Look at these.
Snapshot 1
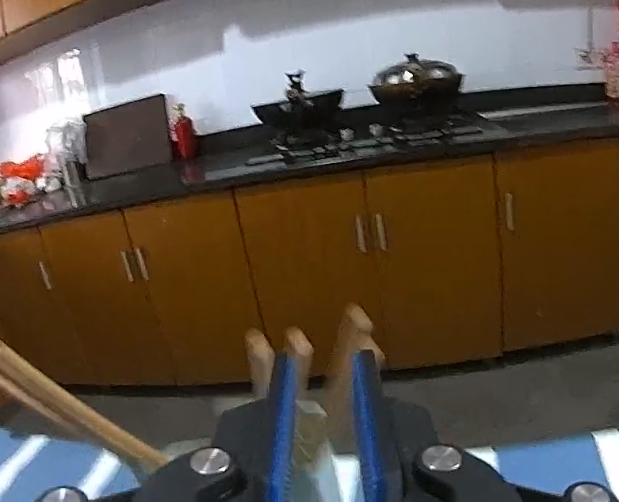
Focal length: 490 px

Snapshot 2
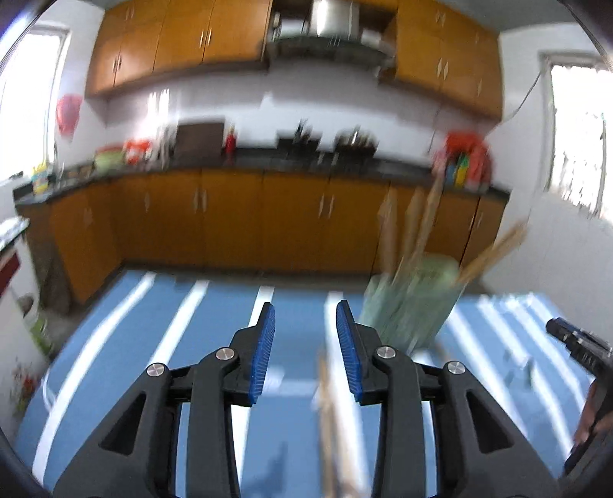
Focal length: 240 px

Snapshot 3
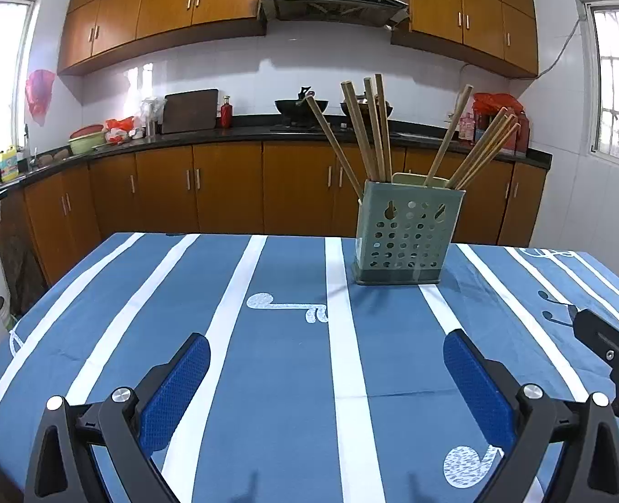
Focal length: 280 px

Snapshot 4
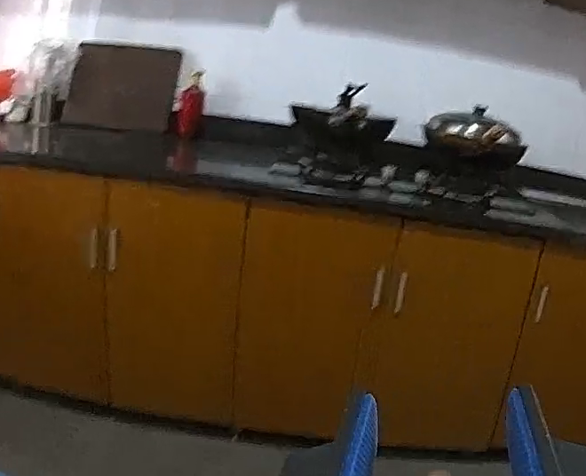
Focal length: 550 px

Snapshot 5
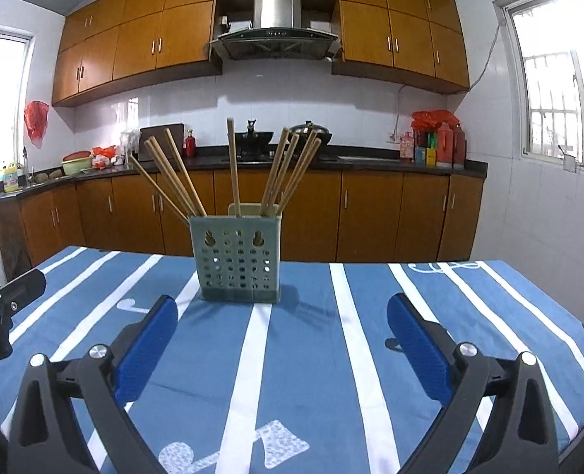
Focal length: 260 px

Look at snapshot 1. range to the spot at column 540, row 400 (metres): 1.3
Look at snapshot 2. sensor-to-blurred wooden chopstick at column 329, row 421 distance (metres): 0.2
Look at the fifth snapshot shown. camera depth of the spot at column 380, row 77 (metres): 1.7
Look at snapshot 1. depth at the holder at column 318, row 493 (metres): 0.3
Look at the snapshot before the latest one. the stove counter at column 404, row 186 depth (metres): 1.4
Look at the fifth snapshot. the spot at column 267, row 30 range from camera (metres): 1.2
